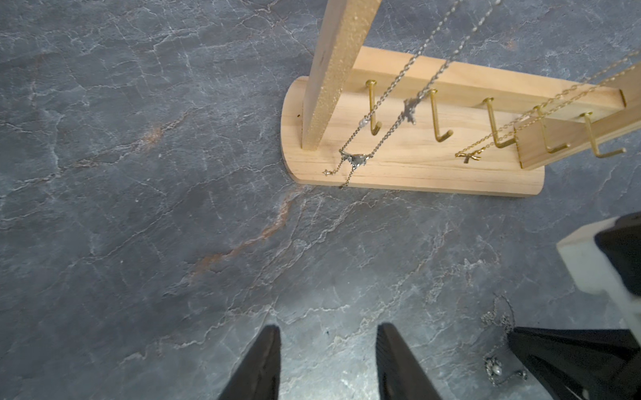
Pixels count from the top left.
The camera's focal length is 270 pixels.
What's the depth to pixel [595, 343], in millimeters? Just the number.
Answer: 156
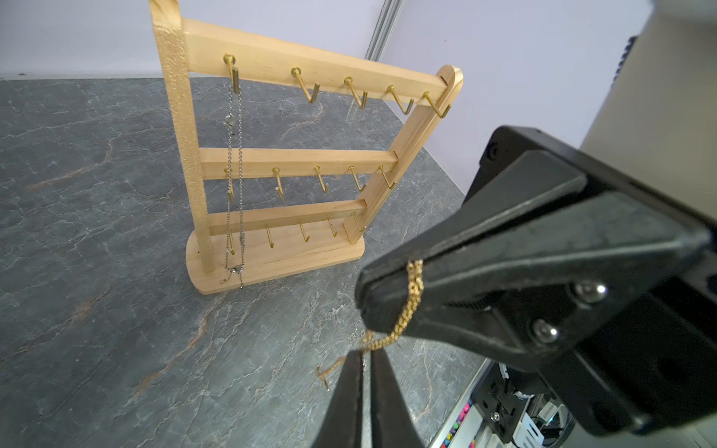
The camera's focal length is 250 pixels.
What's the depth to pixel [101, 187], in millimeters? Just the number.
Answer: 333
